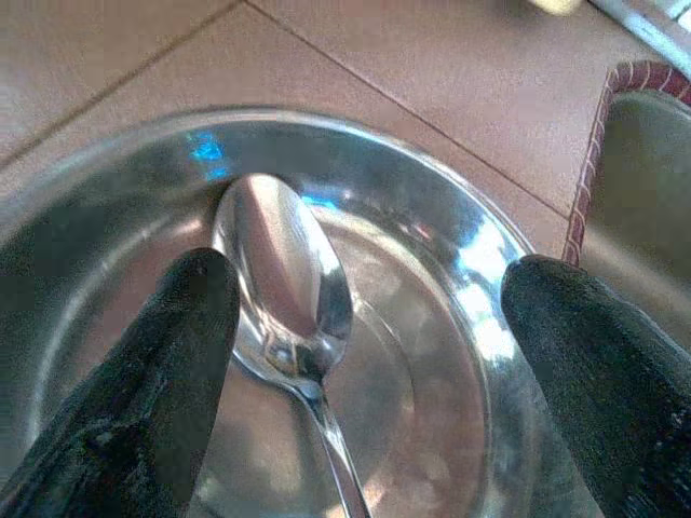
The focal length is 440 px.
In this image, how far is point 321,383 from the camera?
13.3 cm

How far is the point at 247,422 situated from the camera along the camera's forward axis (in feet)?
0.426

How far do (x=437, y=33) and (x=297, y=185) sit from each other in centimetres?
14.6

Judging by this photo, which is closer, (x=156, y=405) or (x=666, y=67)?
(x=156, y=405)

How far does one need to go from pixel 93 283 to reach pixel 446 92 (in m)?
0.185

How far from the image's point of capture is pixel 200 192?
0.145m

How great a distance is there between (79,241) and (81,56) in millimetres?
87

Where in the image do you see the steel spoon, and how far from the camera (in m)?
(283, 283), 0.130 m

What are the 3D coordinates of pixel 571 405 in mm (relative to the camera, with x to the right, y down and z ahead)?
(38, 25, 75)

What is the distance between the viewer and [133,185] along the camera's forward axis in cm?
13.3

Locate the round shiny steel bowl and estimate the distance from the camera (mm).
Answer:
(454, 281), 170 mm

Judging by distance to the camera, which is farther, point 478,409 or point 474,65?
point 474,65

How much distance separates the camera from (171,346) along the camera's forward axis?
0.068 m

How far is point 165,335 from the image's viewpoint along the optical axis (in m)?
0.069

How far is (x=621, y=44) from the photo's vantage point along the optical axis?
30.4cm

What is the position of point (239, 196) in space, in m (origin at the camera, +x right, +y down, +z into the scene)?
(-0.035, -0.020, 0.137)

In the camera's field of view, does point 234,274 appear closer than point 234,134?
Yes

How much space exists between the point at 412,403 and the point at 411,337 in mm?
23

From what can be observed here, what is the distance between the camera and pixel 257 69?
7.48 inches
